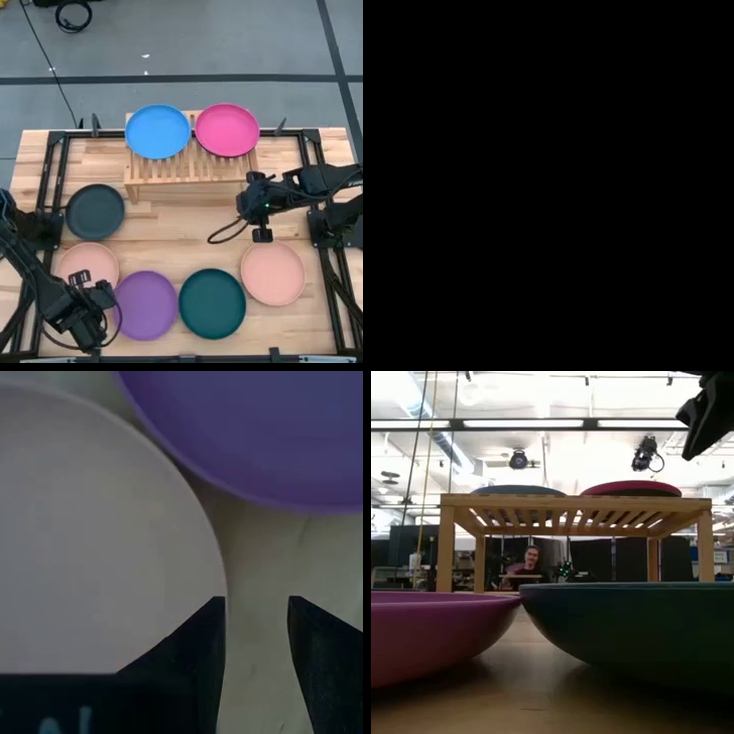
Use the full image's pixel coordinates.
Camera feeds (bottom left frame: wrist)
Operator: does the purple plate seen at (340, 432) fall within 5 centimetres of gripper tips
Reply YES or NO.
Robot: NO
